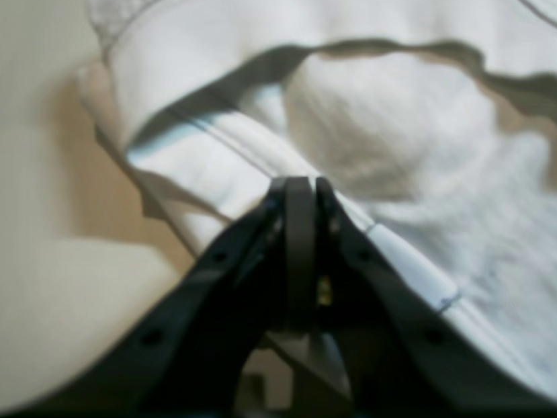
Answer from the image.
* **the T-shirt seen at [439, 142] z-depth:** 5 in
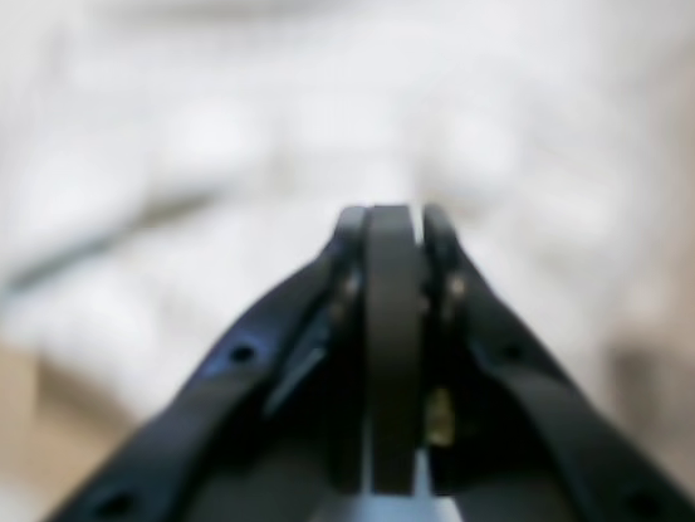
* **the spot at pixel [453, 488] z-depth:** 4 in
